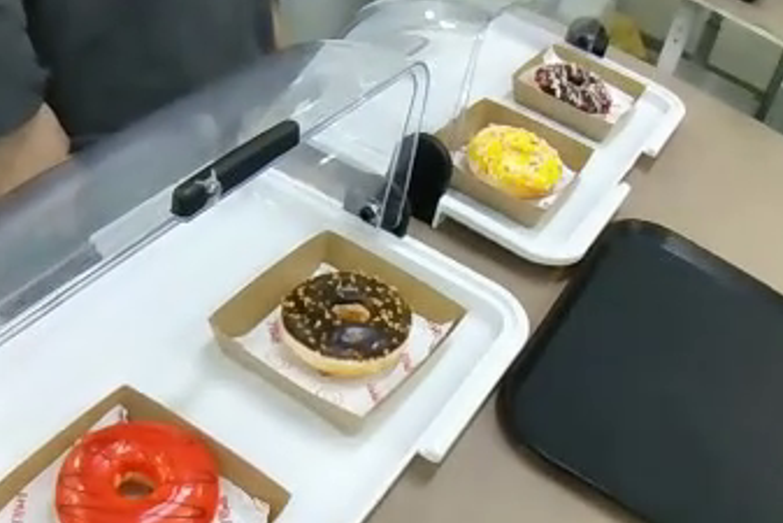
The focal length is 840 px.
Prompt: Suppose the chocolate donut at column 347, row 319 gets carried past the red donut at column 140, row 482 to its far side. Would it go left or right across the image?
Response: left

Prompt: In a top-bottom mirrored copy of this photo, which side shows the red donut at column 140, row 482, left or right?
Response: left

